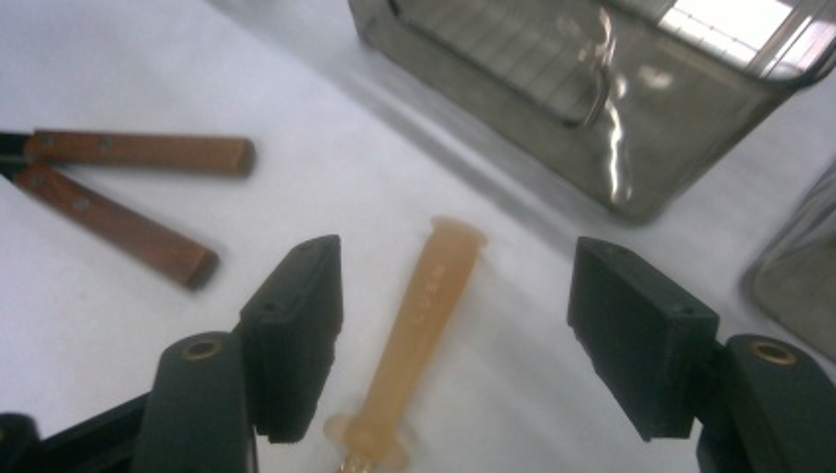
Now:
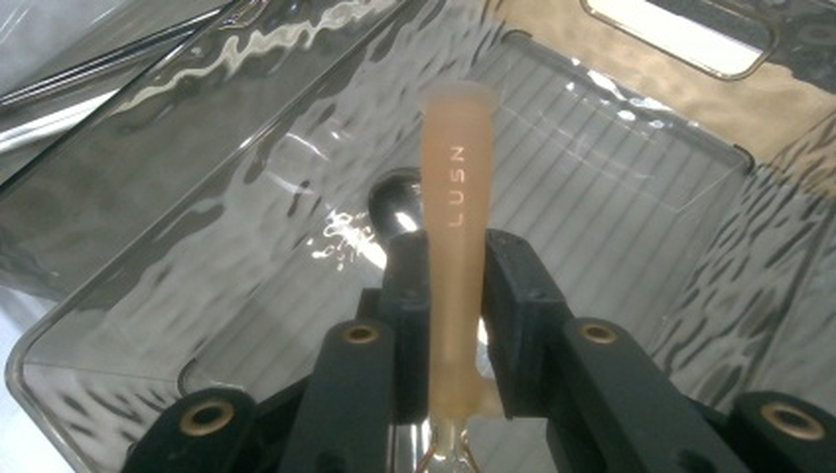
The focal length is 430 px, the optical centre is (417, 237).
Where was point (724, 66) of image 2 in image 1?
out of view
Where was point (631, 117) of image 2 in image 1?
out of view
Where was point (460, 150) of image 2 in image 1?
moved
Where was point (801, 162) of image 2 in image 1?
out of view
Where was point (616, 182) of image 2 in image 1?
out of view
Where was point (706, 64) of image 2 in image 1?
out of view
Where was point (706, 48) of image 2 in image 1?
out of view
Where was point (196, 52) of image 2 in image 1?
out of view
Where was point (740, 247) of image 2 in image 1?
out of view
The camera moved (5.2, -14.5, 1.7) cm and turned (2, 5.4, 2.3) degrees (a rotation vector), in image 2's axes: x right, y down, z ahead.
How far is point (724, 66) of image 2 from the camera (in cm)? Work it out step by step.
Match in image 1: out of view, so can't triangulate
Depth by eye ≈ 19.2 cm
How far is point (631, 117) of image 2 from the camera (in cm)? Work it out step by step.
Match in image 1: out of view, so can't triangulate
Depth by eye ≈ 22.5 cm
